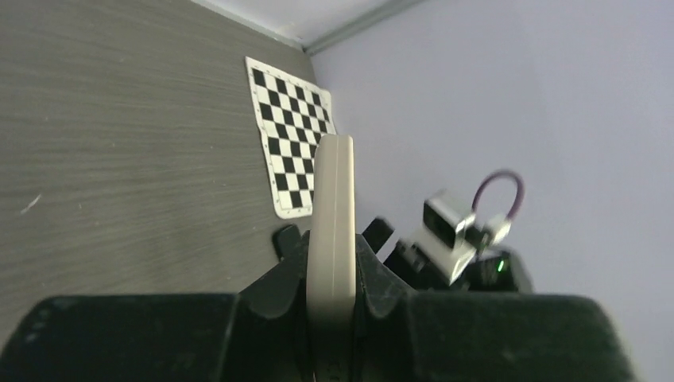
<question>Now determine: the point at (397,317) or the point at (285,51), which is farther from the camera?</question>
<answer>the point at (285,51)</answer>
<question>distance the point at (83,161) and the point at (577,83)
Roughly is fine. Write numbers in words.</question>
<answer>thirty-four inches</answer>
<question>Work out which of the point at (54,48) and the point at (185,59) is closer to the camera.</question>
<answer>the point at (54,48)</answer>
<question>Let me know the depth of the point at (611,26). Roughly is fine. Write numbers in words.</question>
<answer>twenty-six inches</answer>
